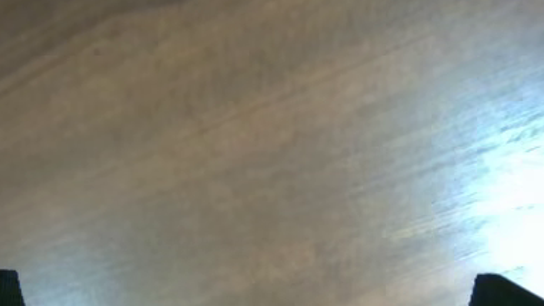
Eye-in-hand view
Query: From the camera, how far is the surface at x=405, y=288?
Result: 12.3 inches.
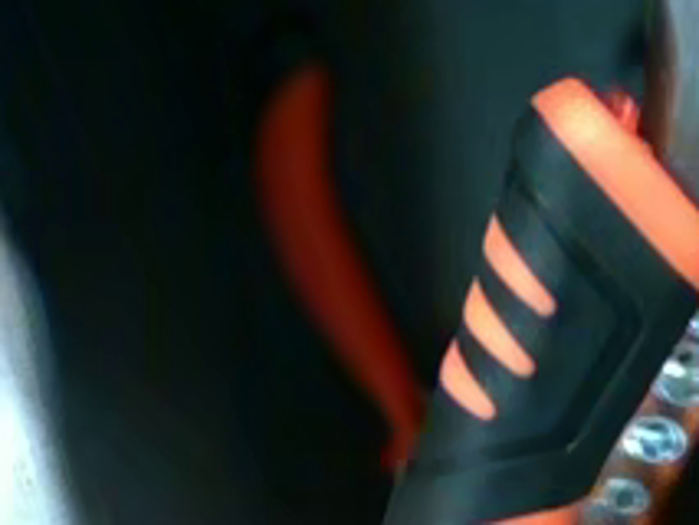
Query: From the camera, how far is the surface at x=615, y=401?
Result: 2.9 inches.
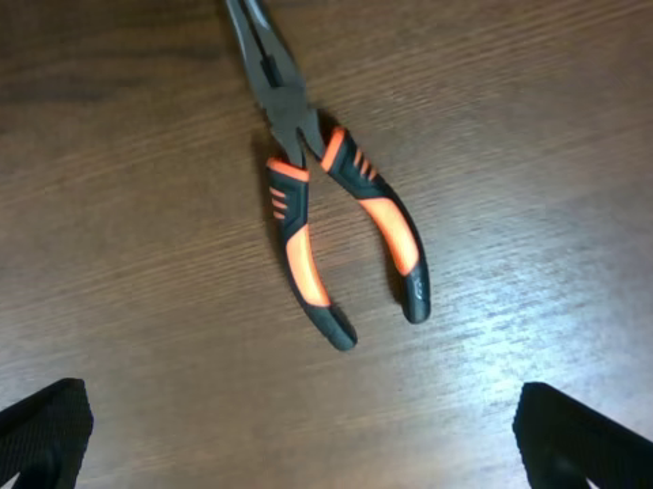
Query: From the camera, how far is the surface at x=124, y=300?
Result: 7.9 inches.
